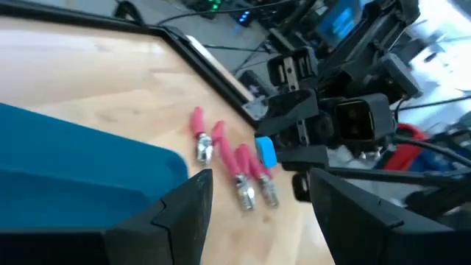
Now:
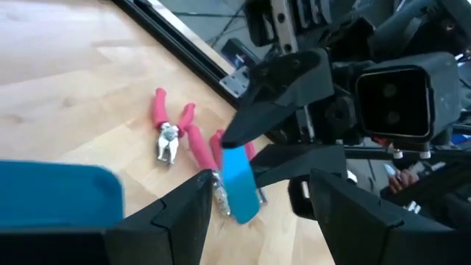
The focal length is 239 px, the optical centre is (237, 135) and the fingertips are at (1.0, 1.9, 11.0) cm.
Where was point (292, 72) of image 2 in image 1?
[294, 101]
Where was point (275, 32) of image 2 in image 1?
[286, 78]
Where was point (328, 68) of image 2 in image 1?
[315, 99]
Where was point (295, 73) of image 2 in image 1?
[296, 102]
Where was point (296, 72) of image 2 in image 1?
[297, 101]
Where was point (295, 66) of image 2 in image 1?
[296, 98]
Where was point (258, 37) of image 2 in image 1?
[275, 81]
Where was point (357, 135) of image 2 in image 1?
[336, 142]
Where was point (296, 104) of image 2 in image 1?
[296, 118]
